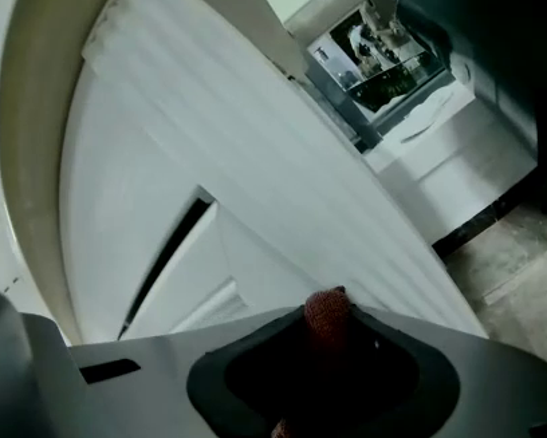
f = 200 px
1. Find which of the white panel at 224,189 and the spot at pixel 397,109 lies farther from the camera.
The spot at pixel 397,109 sits farther back.
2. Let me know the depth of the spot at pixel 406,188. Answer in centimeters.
46.7 centimeters.
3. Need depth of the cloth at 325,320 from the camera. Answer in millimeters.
95 millimeters or so.
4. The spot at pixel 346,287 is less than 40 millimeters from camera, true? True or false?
false
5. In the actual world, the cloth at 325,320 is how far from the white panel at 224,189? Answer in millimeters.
Estimated: 78 millimeters.
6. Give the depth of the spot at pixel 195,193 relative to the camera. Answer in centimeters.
Looks like 8.4 centimeters.
